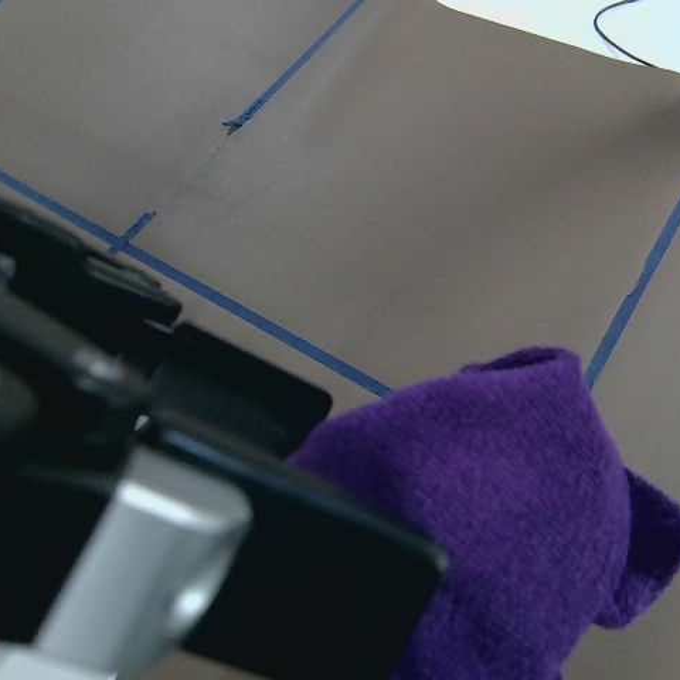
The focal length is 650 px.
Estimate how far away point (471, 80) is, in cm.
62.9
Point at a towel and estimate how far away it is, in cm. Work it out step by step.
Location: (493, 456)
Edge pixels: (437, 379), (567, 655)
Span in the image = √((567 − 437)² + (655 − 379)²) = 305 px
True span ≈ 5.6 cm
Depth = focal length × true span ÷ span in the image = 650 × 5.6 ÷ 305 = 11.9 cm
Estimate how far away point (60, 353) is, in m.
0.093
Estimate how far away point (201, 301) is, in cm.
53.2
